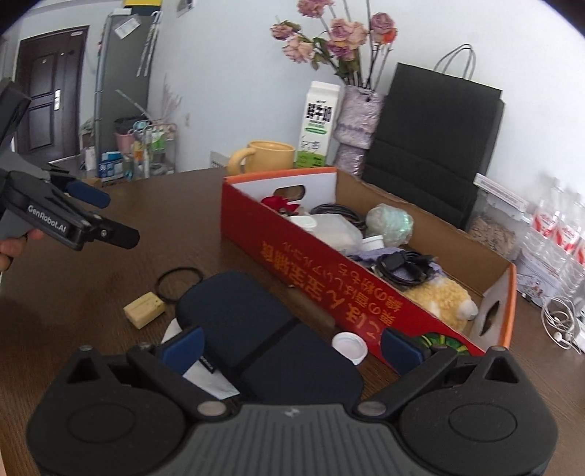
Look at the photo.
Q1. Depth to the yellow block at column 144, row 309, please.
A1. 7.7 inches

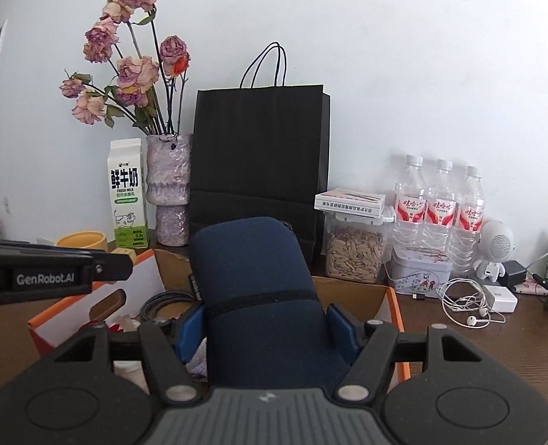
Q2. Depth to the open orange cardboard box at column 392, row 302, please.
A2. 11.1 inches

